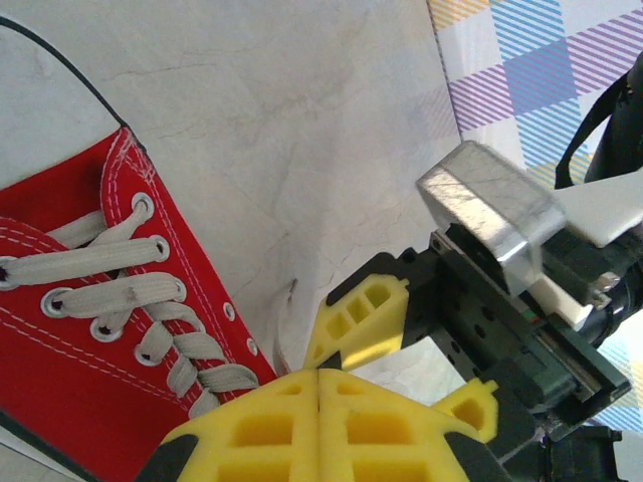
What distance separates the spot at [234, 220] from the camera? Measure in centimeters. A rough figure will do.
22 cm
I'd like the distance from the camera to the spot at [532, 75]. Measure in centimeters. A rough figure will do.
62 cm
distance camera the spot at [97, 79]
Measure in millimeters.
172 mm
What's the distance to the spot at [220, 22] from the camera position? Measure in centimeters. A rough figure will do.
24 cm
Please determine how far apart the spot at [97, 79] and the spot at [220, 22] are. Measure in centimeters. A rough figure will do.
10 cm
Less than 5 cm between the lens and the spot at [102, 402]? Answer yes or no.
No
